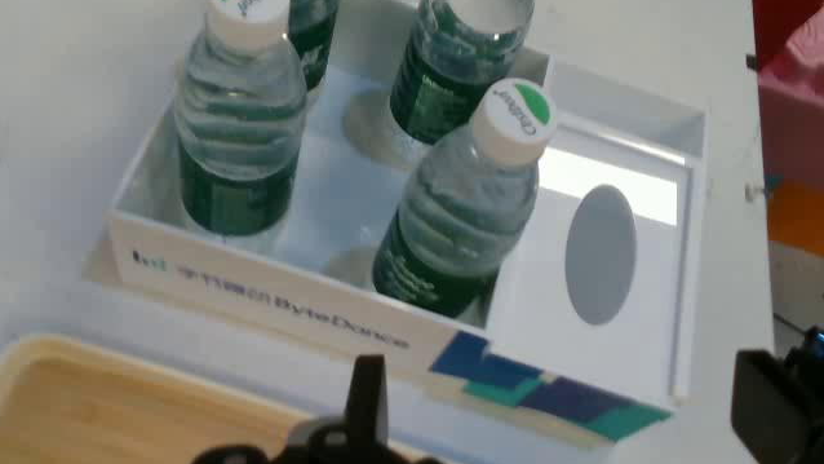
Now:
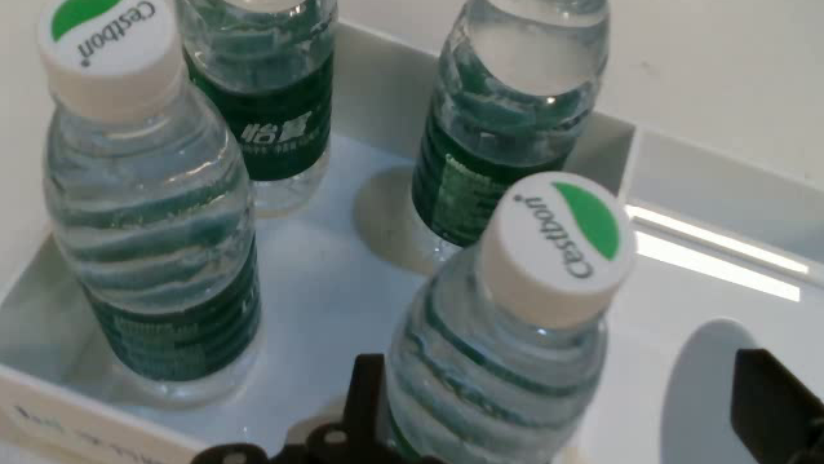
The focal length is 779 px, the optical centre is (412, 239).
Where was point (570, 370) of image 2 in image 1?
[519, 195]
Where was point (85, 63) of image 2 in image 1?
[243, 14]
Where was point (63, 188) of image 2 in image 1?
[202, 92]
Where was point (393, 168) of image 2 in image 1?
[368, 90]
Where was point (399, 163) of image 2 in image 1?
[373, 86]
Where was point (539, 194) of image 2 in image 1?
[506, 90]
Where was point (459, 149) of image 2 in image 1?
[433, 71]
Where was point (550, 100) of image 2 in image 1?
[496, 37]
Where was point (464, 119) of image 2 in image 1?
[438, 50]
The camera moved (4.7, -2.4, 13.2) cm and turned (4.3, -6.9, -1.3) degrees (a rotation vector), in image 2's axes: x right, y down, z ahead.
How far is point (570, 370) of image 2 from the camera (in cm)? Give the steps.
Same point in image 1: (519, 195)
Lens distortion: small
With the camera's turn undone = (519, 195) rotated by (-4.3, 6.9, 1.3) degrees = (617, 257)
Parallax in y = 257 − 370 = -113 px
Pixels from centre = 257 − 239 = 18 px
Depth = (focal length × move down − pixels from centre × move ahead) / parallax = (779 × (-2.4) − 18 × 13.2) / (-113) = (-1869.6 − 237.6) / (-113) = -2107.2 / (-113) = 18.6 cm
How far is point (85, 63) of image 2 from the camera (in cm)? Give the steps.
Same point in image 1: (243, 14)
Lens distortion: small
With the camera's turn undone = (243, 14) rotated by (-4.3, 6.9, 1.3) degrees = (346, 77)
Parallax in x = 346 − 85 = 261 px
Pixels from centre = 346 − 412 = -66 px
Depth = (focal length × move right − pixels from centre × move ahead) / parallax = (779 × 4.7 − (-66) × 13.2) / 261 = (3661.3 − (-871.2)) / 261 = 4532.5 / 261 = 17.4 cm
